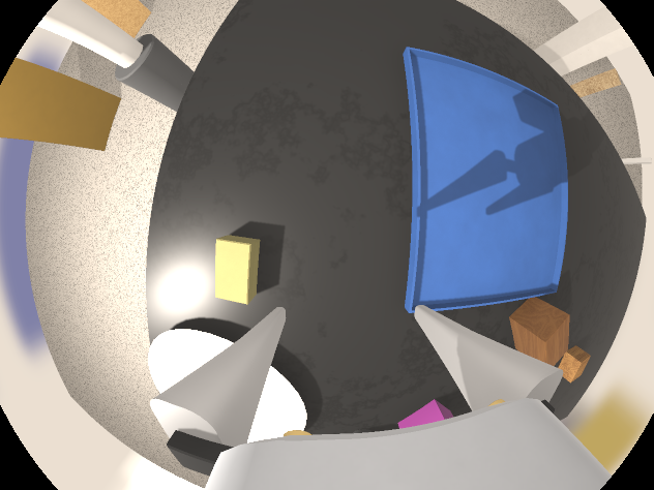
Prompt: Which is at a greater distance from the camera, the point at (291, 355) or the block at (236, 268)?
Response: The point at (291, 355)

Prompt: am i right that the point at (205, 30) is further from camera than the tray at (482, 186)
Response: Yes

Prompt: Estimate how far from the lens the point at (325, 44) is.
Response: 19.3 cm

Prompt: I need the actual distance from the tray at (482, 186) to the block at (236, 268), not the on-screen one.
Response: 28.2 cm

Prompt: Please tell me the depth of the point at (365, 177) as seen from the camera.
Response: 22.0 cm

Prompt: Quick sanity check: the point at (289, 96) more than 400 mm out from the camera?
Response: No

